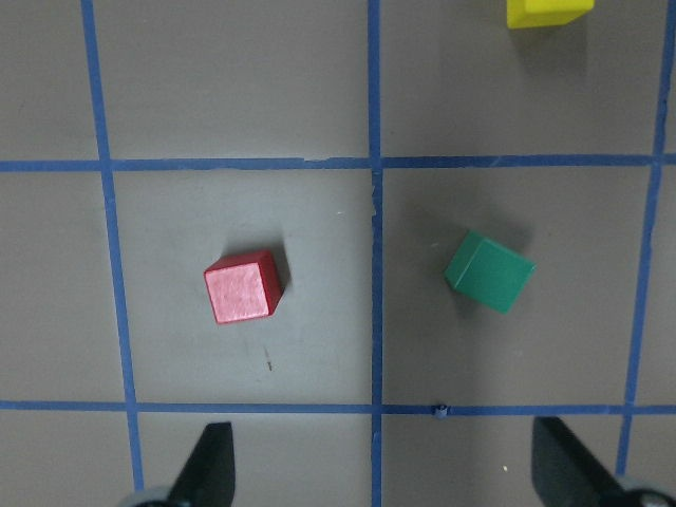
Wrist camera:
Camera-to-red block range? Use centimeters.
39.9 centimeters
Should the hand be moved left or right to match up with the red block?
left
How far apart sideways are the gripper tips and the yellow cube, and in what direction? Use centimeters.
right: 15.1 centimeters
